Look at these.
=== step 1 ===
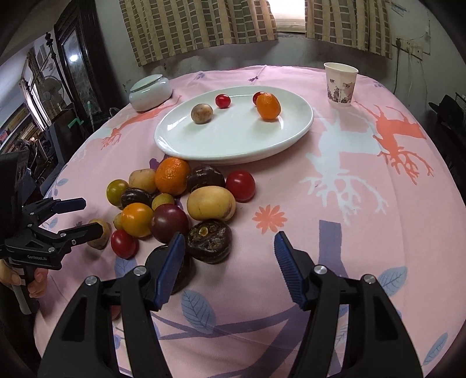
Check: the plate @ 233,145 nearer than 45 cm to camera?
Yes

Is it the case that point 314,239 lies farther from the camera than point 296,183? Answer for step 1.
No

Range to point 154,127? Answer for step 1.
35.5 cm

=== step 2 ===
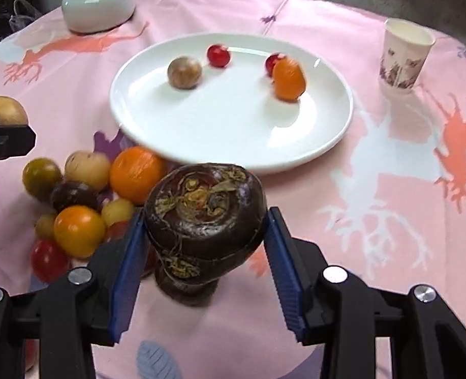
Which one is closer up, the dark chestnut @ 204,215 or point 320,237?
The dark chestnut @ 204,215

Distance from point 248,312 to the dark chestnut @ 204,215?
12.6 cm

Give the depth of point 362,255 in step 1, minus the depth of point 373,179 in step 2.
-15.2 cm

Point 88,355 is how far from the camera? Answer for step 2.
5.6 cm

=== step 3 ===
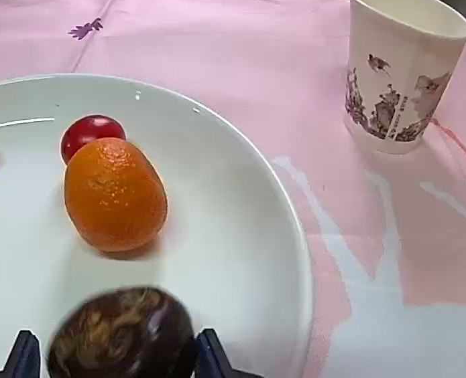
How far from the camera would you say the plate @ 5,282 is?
15.0 cm

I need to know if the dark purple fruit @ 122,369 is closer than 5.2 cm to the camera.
No

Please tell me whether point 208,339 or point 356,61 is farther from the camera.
Point 356,61

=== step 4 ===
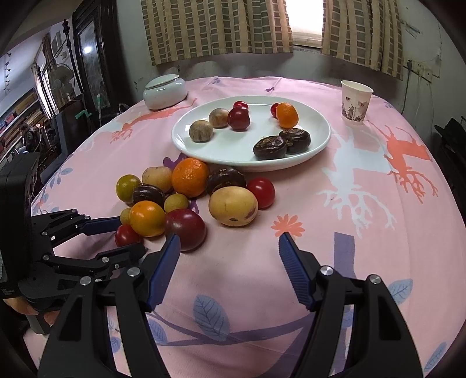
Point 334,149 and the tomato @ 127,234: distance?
30.4 cm

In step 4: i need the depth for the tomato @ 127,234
15.7 cm

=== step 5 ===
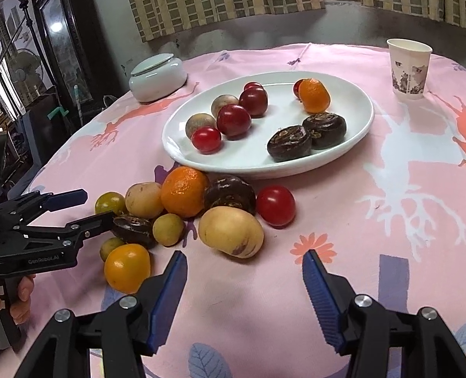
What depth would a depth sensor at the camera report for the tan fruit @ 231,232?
15.0 cm

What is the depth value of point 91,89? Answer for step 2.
34.8 cm

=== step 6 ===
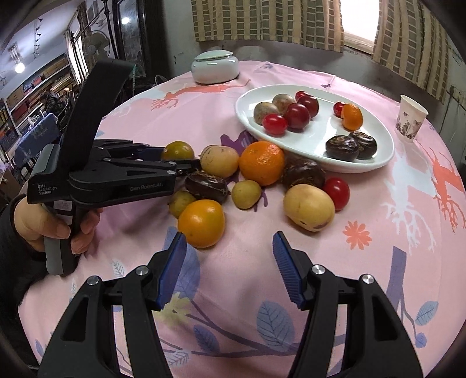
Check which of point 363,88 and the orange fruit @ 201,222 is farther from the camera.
Point 363,88

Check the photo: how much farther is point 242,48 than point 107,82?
80.1 cm

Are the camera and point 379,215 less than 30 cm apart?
Yes

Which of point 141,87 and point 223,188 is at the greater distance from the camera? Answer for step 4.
Point 141,87

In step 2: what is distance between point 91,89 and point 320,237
31.3 cm

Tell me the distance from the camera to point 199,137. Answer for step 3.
19.3 cm

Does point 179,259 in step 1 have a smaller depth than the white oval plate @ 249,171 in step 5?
Yes

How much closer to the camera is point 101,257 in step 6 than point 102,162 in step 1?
17.6 cm

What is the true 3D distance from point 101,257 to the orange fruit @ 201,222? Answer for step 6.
12.4 cm

